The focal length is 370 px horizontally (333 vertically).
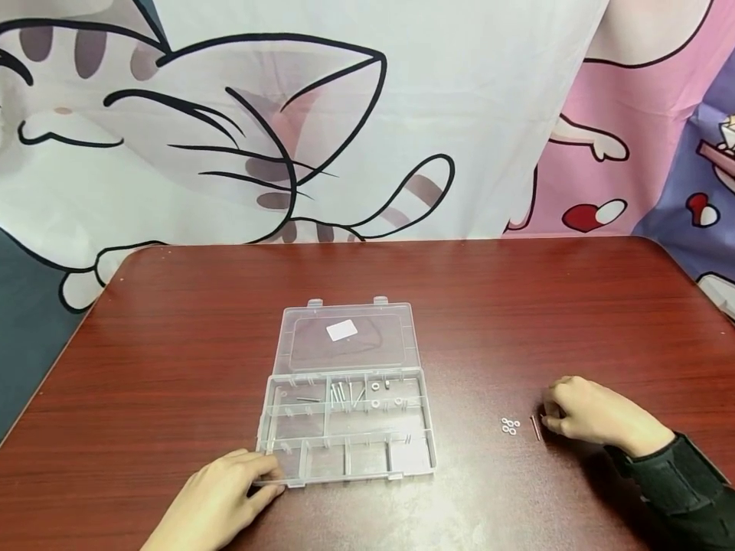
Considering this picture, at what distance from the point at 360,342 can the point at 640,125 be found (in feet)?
1.757

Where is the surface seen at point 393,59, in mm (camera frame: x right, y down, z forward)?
(33, -292, 444)

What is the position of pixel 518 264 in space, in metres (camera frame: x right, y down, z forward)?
(0.287, -0.022, 0.678)

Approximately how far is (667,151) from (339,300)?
564mm

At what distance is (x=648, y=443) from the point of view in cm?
32.7

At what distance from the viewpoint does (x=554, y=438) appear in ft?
1.399

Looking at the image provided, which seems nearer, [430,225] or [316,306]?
[316,306]

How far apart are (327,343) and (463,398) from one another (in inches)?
8.09

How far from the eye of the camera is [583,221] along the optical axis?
665 millimetres

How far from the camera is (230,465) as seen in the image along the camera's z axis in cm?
34.3

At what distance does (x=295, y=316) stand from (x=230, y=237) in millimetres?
227

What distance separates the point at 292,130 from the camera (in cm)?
52.2

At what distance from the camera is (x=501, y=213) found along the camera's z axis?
649mm

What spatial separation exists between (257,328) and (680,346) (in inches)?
24.79

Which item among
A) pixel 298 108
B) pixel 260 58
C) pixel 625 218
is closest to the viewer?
pixel 260 58

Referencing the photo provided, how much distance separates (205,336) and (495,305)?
0.446 meters

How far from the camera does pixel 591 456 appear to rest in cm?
40.9

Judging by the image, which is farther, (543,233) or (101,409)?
(543,233)

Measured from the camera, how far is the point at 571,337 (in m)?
0.532

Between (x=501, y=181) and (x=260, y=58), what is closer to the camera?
(x=260, y=58)

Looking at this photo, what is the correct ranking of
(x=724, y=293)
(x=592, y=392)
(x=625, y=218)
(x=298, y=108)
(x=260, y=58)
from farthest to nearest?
1. (x=625, y=218)
2. (x=724, y=293)
3. (x=298, y=108)
4. (x=260, y=58)
5. (x=592, y=392)

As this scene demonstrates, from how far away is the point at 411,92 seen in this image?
475 millimetres

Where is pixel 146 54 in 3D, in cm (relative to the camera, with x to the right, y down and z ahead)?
(-25.6, -28.6, 44.6)
